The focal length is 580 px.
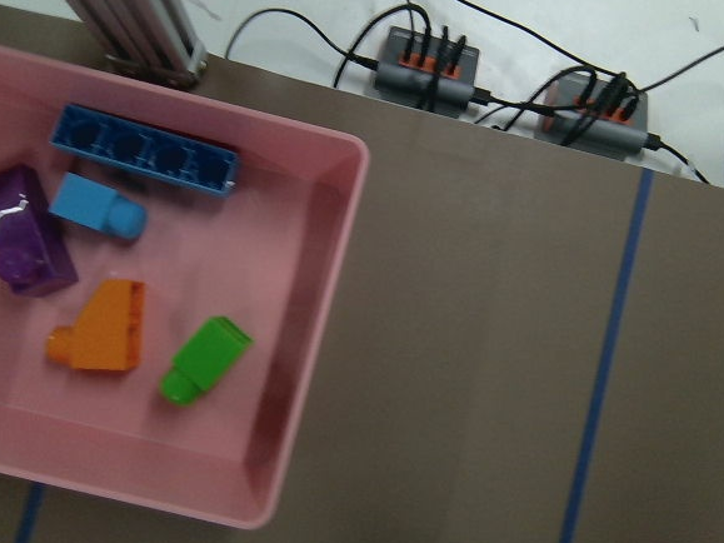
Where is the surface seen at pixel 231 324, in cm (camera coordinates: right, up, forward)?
(-9.6, -3.9, 42.9)

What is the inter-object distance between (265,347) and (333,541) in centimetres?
15.3

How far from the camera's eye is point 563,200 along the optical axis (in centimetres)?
46.7

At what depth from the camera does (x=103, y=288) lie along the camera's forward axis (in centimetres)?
40.9

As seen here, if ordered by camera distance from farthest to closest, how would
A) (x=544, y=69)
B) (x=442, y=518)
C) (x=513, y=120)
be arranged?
(x=544, y=69)
(x=513, y=120)
(x=442, y=518)

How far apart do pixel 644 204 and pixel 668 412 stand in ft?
0.549

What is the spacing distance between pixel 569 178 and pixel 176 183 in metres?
0.307

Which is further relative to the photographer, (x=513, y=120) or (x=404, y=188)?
(x=513, y=120)

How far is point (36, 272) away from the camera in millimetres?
390

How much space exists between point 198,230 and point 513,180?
0.830ft

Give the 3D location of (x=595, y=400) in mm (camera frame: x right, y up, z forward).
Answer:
(184, -102, 453)

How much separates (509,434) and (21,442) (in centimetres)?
33.9

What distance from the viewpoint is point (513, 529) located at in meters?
0.440

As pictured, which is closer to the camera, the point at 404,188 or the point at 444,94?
the point at 404,188

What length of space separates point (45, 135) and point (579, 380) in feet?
1.502

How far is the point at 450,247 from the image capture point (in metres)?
0.458

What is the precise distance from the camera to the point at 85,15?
0.373 metres

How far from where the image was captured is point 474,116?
0.567 m

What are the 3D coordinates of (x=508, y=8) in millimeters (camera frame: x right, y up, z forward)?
(150, 271, 591)

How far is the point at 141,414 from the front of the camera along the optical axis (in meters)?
0.433

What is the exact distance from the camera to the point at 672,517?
447 millimetres

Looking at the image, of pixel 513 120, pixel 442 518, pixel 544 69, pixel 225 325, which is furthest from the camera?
pixel 544 69

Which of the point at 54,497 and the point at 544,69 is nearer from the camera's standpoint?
the point at 54,497
